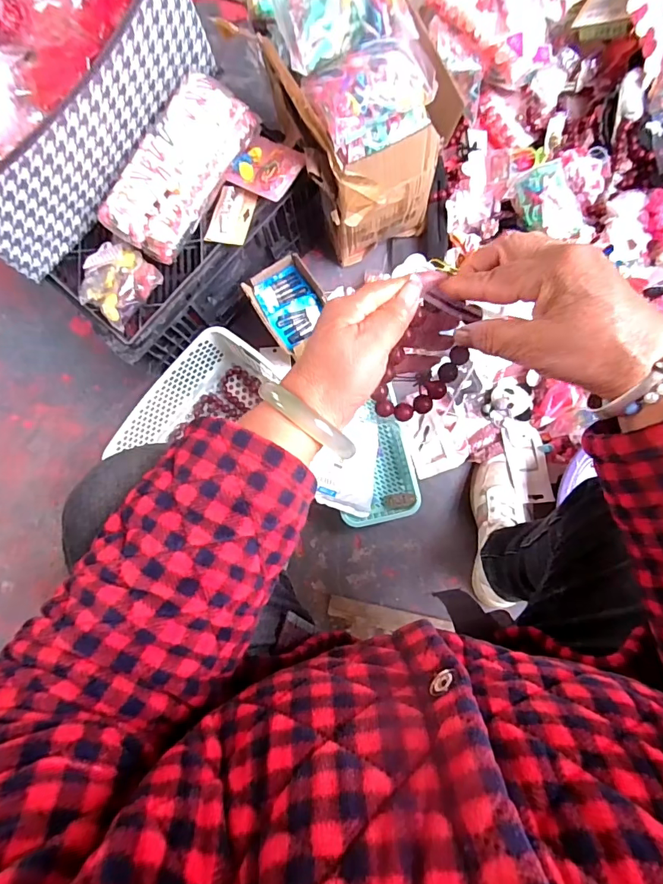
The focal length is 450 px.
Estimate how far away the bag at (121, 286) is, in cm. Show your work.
Endpoints: (130, 247), (82, 305)
True span ≈ 10.3 cm
Apparent span = √((130 − 82)² + (305 − 247)²) = 75 px
Depth = focal length × true span / apparent span = 450 × 10.3 / 75 = 61.8 cm
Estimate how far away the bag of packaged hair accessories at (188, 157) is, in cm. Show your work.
Endpoints: (229, 91), (129, 244)
True span ≈ 24.0 cm
Apparent span = √((229 − 129)² + (244 − 91)²) = 183 px
Depth = focal length × true span / apparent span = 450 × 24.0 / 183 = 59.0 cm
